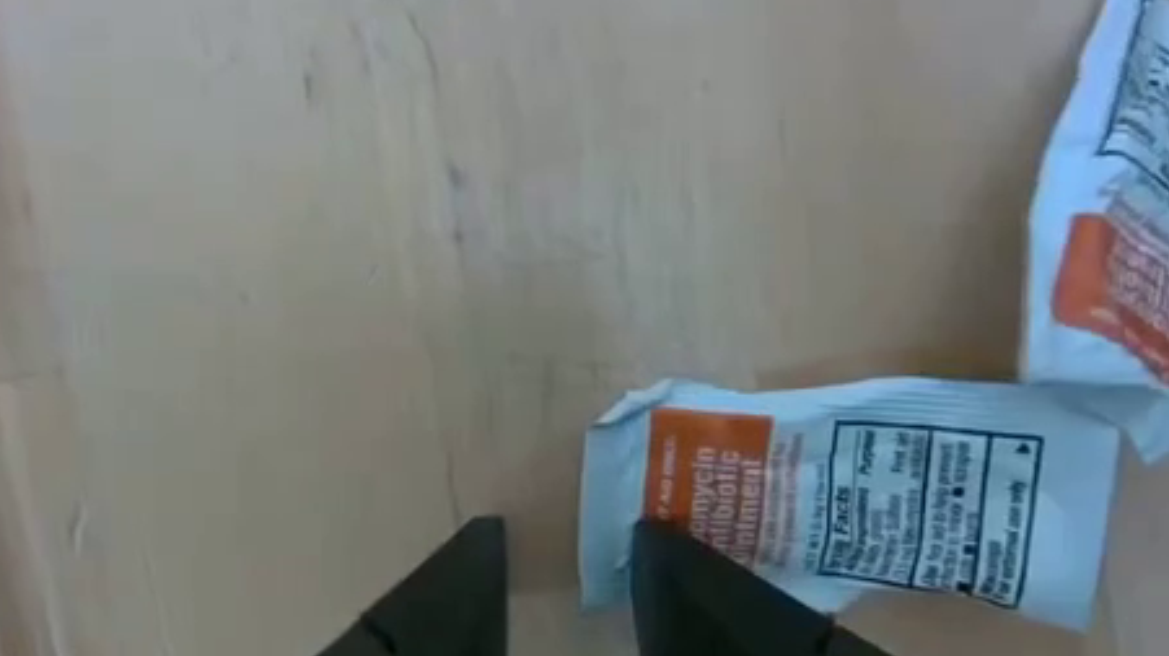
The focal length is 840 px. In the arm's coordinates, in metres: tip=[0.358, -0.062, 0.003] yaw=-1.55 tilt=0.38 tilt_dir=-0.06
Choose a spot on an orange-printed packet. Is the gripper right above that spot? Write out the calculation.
Orange-printed packet: at (861, 496)
Where the gripper would land: (569, 554)
Error right in the image ~ 0.035 m
Error up in the image ~ 0.008 m
Image right, in the arm's axes = (cos(yaw), sin(yaw)) = (cos(-1.55), sin(-1.55)) = (0.021, -1.000)
Image up, in the arm's axes = (-sin(yaw), cos(yaw)) = (1.000, 0.021)
Move = error right * image right + error up * image up = 0.035 * (0.021, -1.000) + 0.008 * (1.000, 0.021) = (0.009, -0.035) m
New position = tip + move = (0.358, -0.062) + (0.009, -0.035) = (0.367, -0.097) m
Length of the move = sqrt(0.009**2 + (-0.035)**2) = 0.036 m
Lined up (within 0.02 m)? 0.036 >= 0.02, so no
